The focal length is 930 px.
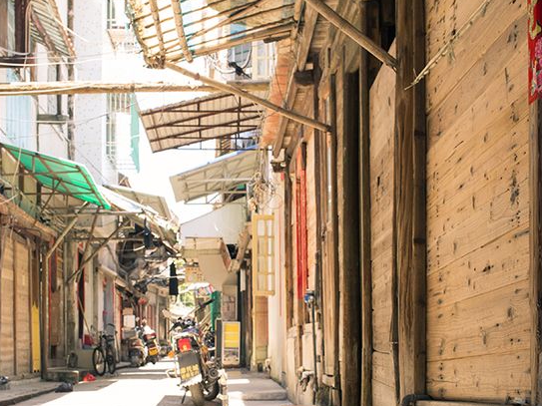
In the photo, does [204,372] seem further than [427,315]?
Yes

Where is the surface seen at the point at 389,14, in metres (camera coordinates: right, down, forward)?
(0.91, -1.44, 7.23)

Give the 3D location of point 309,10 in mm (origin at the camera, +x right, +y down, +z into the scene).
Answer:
(347, -1730, 8456)

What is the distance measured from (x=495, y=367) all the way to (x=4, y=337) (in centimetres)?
1728

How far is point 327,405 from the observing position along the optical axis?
896 cm

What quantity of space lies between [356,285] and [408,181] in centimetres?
278

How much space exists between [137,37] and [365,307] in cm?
325

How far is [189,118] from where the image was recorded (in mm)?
17440

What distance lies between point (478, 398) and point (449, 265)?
31.0 inches

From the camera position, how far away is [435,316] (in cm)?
485

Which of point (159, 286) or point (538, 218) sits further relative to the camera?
point (159, 286)

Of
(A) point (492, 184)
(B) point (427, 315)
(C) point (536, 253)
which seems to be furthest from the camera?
(B) point (427, 315)

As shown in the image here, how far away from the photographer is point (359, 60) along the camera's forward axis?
24.1 ft

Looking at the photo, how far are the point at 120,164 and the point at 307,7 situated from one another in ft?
99.2

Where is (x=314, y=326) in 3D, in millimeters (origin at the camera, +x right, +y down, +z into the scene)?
(480, 1355, 10109)

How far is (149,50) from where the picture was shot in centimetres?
870

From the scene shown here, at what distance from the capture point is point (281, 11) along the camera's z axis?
931 centimetres

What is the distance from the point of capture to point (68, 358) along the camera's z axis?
25176 millimetres

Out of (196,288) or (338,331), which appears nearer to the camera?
(338,331)

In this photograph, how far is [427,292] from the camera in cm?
504

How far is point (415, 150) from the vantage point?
5.05m

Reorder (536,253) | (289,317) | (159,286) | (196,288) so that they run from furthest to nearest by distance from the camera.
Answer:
(196,288) → (159,286) → (289,317) → (536,253)

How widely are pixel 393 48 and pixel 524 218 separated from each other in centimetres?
363
